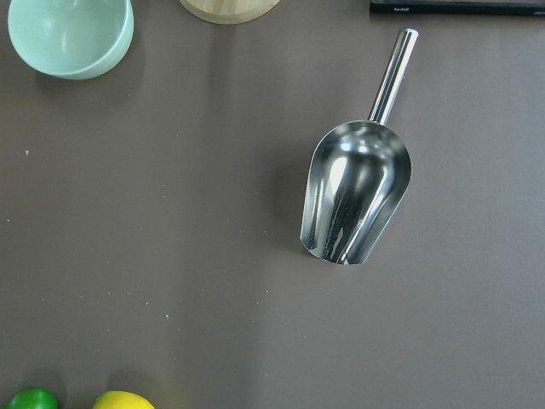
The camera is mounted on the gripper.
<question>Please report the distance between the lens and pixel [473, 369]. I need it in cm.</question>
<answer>It's about 40.2 centimetres away.</answer>
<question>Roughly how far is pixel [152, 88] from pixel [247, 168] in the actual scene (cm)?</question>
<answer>approx 14.7 centimetres</answer>
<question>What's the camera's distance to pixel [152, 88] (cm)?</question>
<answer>Depth: 45.9 centimetres.</answer>
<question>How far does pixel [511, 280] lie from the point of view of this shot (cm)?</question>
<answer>The depth is 40.6 centimetres.</answer>
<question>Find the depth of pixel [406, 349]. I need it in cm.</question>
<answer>Approximately 41.0 centimetres.</answer>
